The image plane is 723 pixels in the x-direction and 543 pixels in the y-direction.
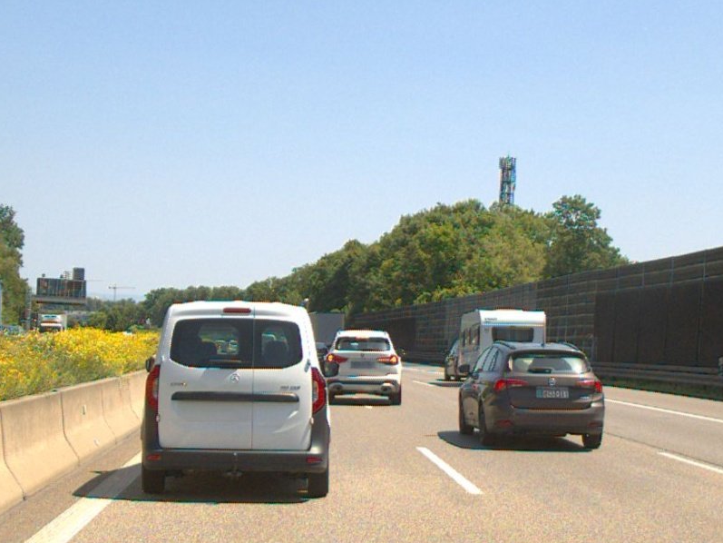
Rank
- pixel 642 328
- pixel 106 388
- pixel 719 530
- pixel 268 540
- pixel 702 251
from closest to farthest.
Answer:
pixel 268 540, pixel 719 530, pixel 106 388, pixel 702 251, pixel 642 328

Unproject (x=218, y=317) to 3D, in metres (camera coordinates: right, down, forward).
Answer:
(-1.26, 0.38, 12.77)

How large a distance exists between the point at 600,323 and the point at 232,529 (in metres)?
57.9

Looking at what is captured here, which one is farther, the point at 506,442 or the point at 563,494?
the point at 506,442

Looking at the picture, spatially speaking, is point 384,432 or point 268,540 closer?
point 268,540

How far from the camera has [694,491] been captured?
15147 mm

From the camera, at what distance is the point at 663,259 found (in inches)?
2314

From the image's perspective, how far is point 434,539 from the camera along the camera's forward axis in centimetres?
1096

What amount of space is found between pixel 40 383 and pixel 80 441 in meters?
1.28

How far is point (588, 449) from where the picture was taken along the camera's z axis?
2068cm

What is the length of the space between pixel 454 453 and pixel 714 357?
3390 cm

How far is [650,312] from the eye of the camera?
59.7 metres

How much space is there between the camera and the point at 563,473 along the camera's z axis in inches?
659

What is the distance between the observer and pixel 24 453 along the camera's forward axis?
45.3 feet

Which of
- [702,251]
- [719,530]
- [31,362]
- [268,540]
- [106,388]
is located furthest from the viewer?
[702,251]

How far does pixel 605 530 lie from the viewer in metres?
11.7

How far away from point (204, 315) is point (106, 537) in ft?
8.50

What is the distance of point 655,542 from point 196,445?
4.02m

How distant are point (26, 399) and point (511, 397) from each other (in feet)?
26.1

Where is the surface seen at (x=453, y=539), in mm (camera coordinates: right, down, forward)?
(692, 1927, 11013)

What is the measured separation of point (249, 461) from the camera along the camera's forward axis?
41.4 ft

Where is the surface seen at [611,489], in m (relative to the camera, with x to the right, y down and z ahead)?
(2.57, 2.14, 15.08)
